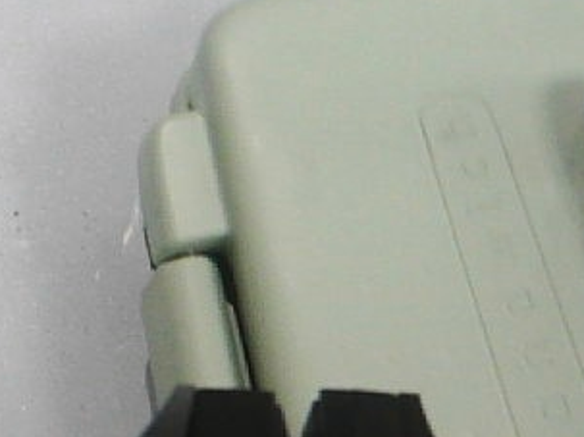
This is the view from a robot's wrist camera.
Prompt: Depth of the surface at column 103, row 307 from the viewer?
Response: 37.9 centimeters.

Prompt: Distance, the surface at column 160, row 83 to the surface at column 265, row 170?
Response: 14.1 centimeters.

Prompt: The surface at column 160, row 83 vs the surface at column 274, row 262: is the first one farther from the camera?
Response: Yes.

